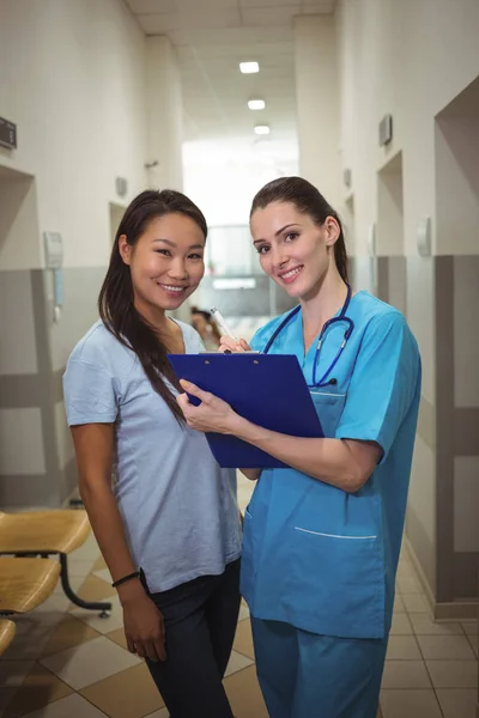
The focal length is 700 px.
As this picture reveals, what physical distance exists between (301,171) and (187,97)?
10.5 feet

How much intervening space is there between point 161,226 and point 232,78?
25.7 ft

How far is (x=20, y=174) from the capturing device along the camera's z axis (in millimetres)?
3779

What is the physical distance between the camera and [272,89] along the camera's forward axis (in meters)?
9.26

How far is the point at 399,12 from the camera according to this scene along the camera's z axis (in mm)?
3510

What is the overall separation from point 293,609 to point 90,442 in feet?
1.70

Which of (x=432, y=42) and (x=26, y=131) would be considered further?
(x=26, y=131)

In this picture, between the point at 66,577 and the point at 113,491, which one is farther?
the point at 66,577

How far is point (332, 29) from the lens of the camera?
22.4 feet

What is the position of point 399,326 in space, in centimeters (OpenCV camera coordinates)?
(29, -6, 127)

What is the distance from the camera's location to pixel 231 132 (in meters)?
11.7

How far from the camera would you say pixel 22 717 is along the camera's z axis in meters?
2.38

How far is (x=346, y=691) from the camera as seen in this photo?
1.32 metres

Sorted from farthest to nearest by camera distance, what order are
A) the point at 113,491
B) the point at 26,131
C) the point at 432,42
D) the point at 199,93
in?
1. the point at 199,93
2. the point at 26,131
3. the point at 432,42
4. the point at 113,491

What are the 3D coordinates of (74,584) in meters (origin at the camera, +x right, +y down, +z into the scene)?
(-0.82, 1.13, 3.49)

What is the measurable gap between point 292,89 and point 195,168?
5332 mm

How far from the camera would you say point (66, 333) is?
4.55m

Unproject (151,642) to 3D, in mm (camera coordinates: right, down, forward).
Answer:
(-178, 572, 1407)

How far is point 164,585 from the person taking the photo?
1452 millimetres

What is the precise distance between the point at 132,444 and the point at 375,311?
0.56m

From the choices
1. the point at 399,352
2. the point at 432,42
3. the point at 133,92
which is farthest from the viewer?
the point at 133,92

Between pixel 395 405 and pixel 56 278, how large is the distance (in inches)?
133

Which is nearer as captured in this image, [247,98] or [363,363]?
[363,363]
